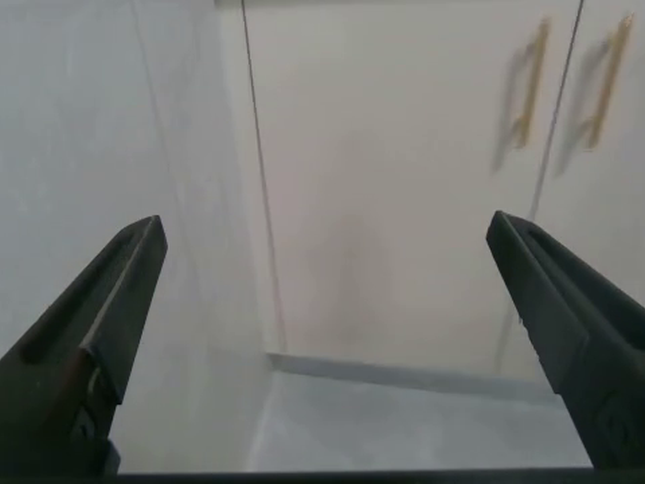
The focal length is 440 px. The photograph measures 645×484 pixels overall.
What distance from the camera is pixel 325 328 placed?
784 millimetres

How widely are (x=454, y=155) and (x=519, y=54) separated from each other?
0.456ft

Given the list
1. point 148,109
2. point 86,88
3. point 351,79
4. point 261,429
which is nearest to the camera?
point 86,88

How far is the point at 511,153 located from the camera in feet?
1.957

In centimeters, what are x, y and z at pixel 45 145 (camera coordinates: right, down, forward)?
(-20.9, -7.2, 31.4)

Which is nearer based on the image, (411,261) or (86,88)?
(86,88)

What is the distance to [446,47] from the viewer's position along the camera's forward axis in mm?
538

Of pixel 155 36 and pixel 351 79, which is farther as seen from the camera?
pixel 351 79

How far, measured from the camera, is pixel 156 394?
1.584 feet

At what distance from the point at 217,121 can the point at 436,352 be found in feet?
1.767

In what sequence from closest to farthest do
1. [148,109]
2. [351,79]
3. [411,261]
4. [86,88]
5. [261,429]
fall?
[86,88] < [148,109] < [351,79] < [411,261] < [261,429]

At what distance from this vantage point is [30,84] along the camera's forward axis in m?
0.297

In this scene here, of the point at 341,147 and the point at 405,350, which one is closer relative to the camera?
the point at 341,147

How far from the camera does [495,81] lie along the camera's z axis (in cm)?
55.2

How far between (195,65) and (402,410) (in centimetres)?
72.7

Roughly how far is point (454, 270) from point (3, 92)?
0.611 metres

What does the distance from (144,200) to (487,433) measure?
750 millimetres

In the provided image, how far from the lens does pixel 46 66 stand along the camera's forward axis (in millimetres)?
309

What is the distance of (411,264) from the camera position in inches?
27.55

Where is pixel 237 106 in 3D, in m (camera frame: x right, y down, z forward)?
(-0.121, -0.188, 0.603)

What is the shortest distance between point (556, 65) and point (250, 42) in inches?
14.80

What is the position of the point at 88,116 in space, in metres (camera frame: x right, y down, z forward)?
(-0.197, -0.105, 0.352)

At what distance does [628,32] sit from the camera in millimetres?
514
